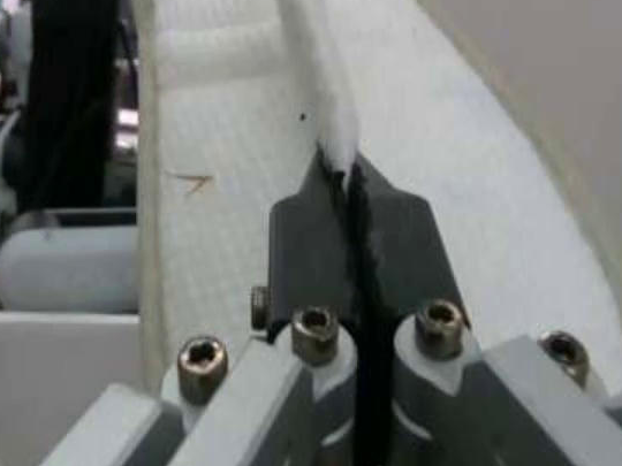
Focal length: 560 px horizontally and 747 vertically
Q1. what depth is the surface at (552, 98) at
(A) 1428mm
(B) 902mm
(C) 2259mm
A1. (A)

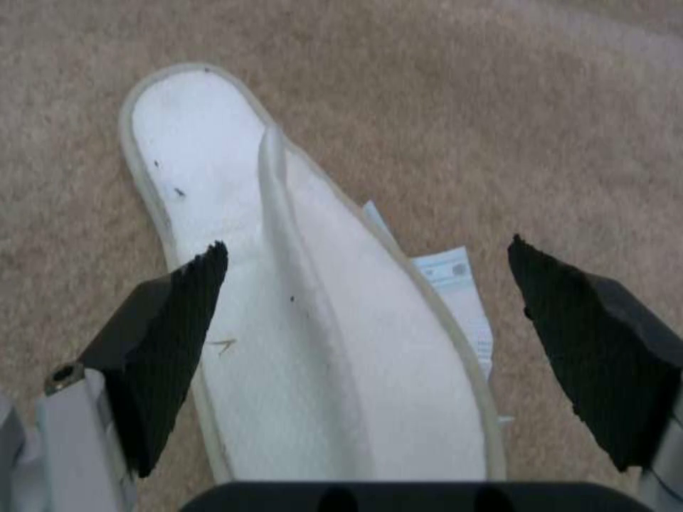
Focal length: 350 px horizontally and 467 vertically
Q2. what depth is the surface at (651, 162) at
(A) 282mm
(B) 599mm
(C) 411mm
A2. (A)

